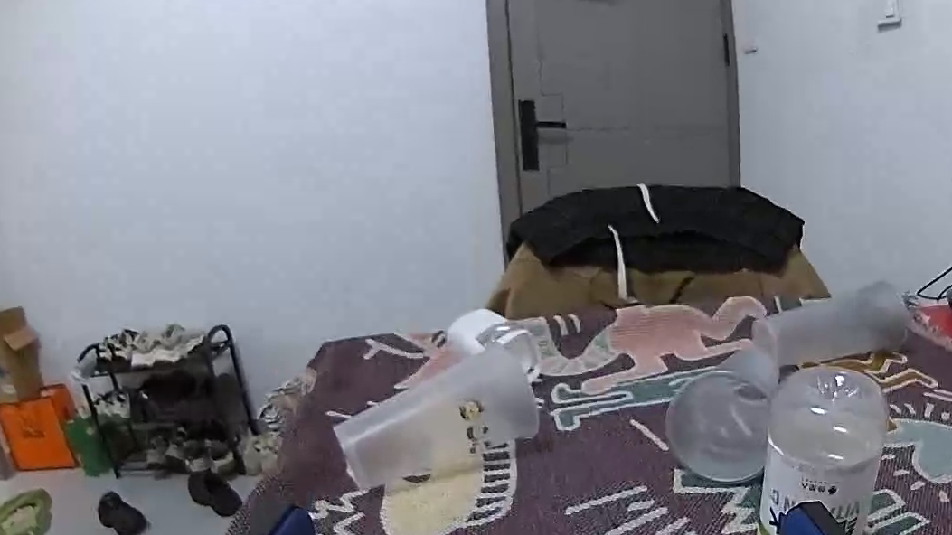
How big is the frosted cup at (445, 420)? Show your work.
Real size: about 15.3 cm
Opposite edges: (348, 466), (528, 382)
Apparent size = sqrt((528 - 348)^2 + (466 - 382)^2) = 199 px
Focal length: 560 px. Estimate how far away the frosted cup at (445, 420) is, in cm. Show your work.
Distance = focal length * real size / apparent size = 560 * 15.3 / 199 = 43.1 cm
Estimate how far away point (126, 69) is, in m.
1.406
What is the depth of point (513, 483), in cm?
41.4
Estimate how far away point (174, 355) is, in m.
1.565
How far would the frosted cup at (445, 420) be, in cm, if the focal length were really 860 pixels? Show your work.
Distance = focal length * real size / apparent size = 860 * 15.3 / 199 = 66.1 cm
